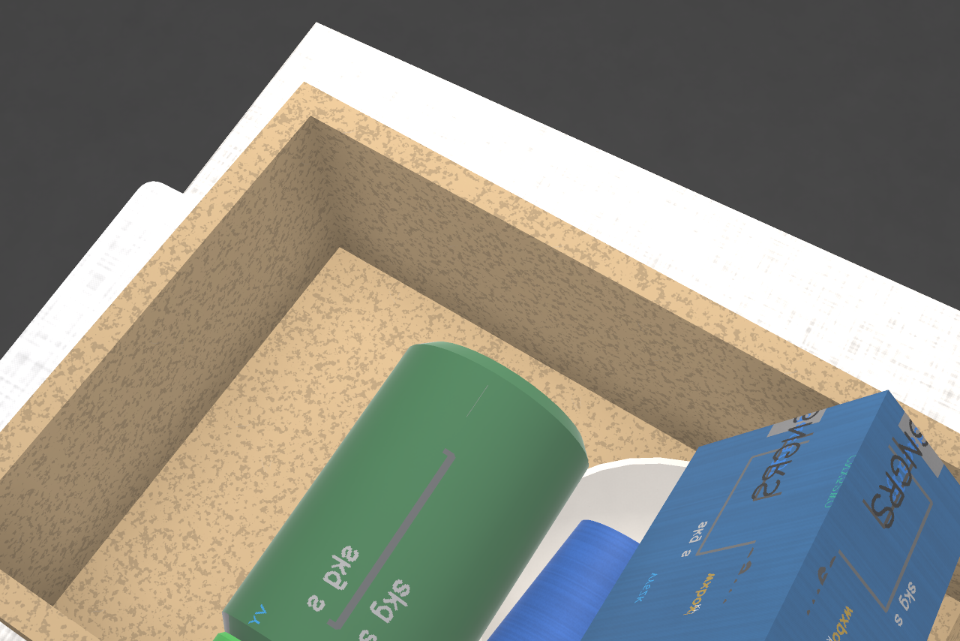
depth of pixel [125, 8]: 196.6 centimetres
pixel [268, 410] z-depth: 66.6 centimetres
pixel [118, 299] camera range: 56.3 centimetres
pixel [444, 527]/pixel [105, 299] farther from lens: pixel [105, 299]
